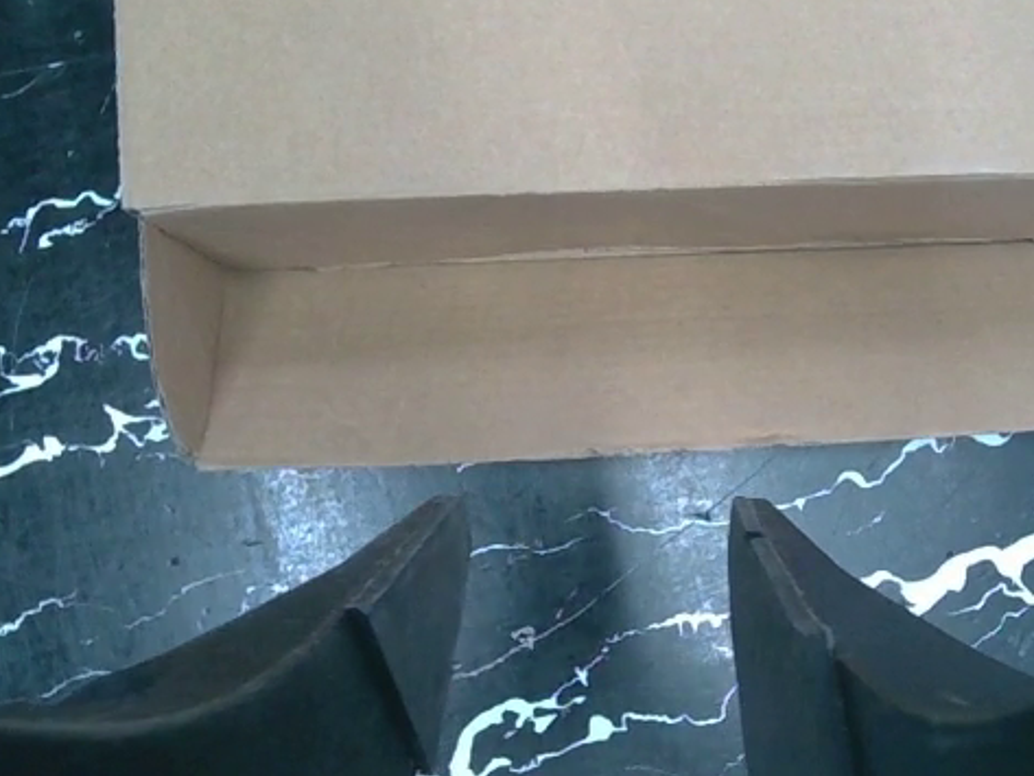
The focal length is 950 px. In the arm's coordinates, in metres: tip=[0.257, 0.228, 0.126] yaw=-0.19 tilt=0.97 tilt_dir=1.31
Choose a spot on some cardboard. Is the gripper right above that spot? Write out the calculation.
Cardboard: at (650, 160)
Going straight down, the gripper lands at: (566, 506)
Error right in the picture ≈ 0.015 m
Error up in the picture ≈ 0.073 m
Picture right, in the arm's axes = (cos(yaw), sin(yaw)) = (cos(-0.19), sin(-0.19)) = (0.982, -0.189)
Picture up, in the arm's axes = (-sin(yaw), cos(yaw)) = (0.189, 0.982)
Move = error right · picture right + error up · picture up = 0.015 · (0.982, -0.189) + 0.073 · (0.189, 0.982) = (0.029, 0.069) m
New position = tip + move = (0.257, 0.228) + (0.029, 0.069) = (0.286, 0.297) m
Distance to move = √(0.029² + 0.069²) = 0.075 m
Lined up (within 0.02 m)? 0.075 ≥ 0.02, so no
